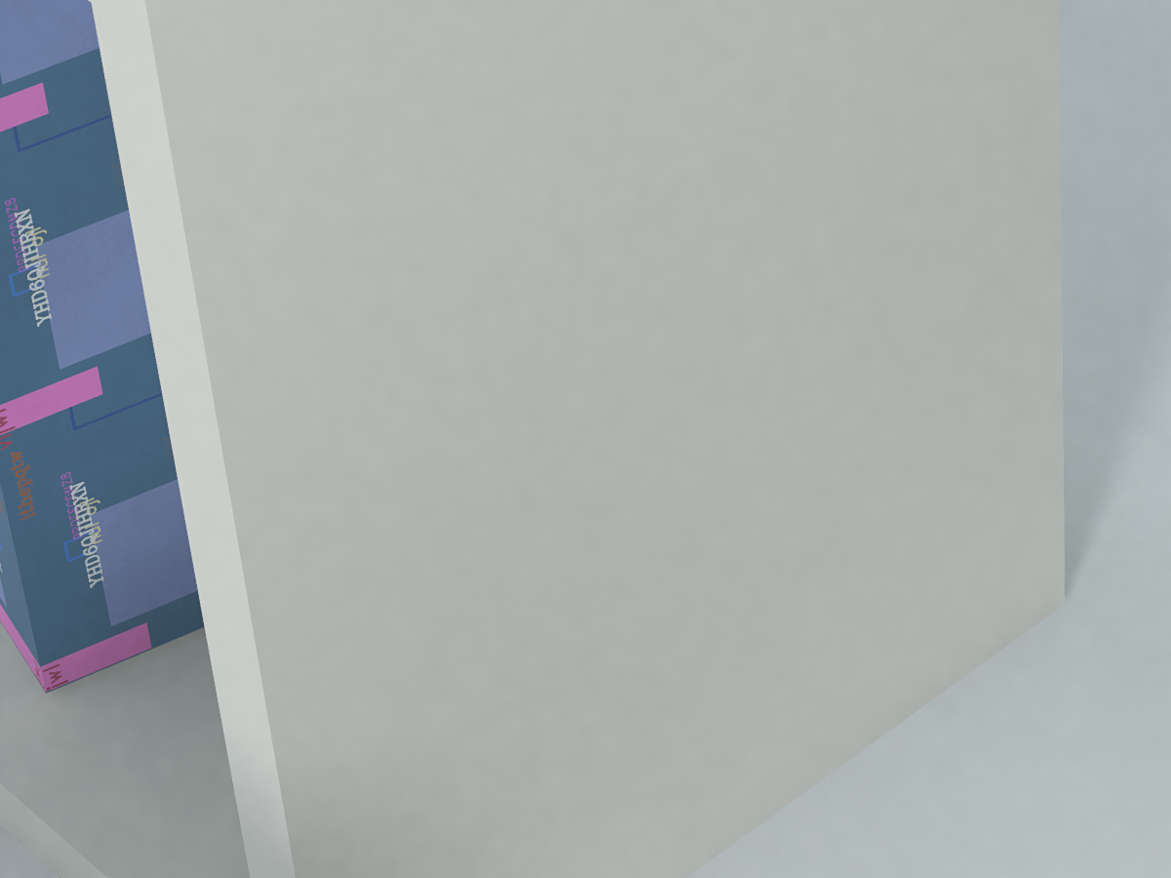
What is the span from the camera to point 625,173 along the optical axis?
0.879 m

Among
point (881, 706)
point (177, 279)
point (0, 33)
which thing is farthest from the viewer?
point (881, 706)

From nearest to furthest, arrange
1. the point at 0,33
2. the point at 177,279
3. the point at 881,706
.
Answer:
the point at 177,279
the point at 0,33
the point at 881,706

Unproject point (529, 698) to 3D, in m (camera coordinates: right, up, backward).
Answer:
(-0.011, -0.049, -0.940)

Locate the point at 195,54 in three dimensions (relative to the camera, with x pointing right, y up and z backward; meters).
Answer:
(-0.062, 0.061, -0.789)

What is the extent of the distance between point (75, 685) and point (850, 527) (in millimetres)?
171

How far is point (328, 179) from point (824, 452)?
173 millimetres

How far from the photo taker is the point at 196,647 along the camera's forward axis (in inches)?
41.11

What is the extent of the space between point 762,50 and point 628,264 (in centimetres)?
4.5

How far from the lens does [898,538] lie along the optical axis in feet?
3.280

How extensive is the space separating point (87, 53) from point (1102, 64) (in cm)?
33.0

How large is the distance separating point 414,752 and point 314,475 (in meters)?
0.082

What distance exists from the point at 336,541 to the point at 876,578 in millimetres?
163

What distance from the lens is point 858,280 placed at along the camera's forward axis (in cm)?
94.5

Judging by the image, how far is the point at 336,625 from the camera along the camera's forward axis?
88.8cm

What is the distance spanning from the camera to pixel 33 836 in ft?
3.350

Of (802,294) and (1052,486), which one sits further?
(1052,486)

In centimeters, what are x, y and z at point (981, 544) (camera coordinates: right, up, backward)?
(8.2, -2.2, -102.2)

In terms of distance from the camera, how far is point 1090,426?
3.595ft

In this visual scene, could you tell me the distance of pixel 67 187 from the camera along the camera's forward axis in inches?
37.64

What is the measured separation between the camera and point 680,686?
3.191 feet

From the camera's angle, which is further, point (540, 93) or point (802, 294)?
point (802, 294)

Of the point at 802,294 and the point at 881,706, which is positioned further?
the point at 881,706
